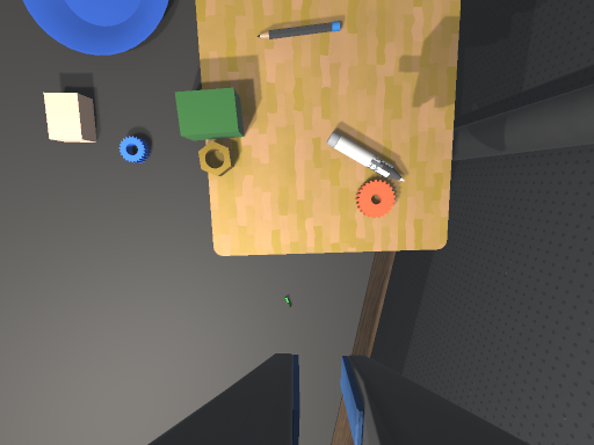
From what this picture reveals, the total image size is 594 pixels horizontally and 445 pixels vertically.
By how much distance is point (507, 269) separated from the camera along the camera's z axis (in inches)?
23.14

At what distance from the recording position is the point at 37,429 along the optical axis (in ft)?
1.409

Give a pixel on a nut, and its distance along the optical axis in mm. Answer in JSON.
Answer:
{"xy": [207, 159], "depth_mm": 360}

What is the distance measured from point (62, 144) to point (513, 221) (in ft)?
2.680

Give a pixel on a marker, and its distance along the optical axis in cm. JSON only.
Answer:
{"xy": [363, 157], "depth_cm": 35.7}

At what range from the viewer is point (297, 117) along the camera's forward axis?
366 mm

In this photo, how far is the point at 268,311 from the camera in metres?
0.408

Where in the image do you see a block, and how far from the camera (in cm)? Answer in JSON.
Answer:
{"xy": [209, 114], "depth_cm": 32.3}

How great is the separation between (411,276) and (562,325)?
1.758 feet

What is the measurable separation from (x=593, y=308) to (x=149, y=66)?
0.724 meters

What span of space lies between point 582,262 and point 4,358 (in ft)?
2.980

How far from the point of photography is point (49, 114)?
0.335 m

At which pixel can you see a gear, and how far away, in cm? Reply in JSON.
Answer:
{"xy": [382, 202], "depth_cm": 37.2}

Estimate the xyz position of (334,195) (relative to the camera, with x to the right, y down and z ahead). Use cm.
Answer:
(5.2, -3.8, 38.2)

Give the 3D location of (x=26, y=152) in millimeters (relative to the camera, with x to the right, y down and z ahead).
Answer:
(-360, -93, 367)

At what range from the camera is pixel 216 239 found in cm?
38.8

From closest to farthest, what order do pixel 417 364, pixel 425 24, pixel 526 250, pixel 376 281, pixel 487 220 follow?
pixel 425 24 < pixel 526 250 < pixel 487 220 < pixel 417 364 < pixel 376 281

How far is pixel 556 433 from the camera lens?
0.440 m

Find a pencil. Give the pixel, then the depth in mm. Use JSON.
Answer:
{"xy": [302, 30], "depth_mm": 341}

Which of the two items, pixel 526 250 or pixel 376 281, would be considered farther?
pixel 376 281

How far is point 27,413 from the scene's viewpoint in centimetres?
42.5

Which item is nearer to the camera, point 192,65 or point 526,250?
point 192,65
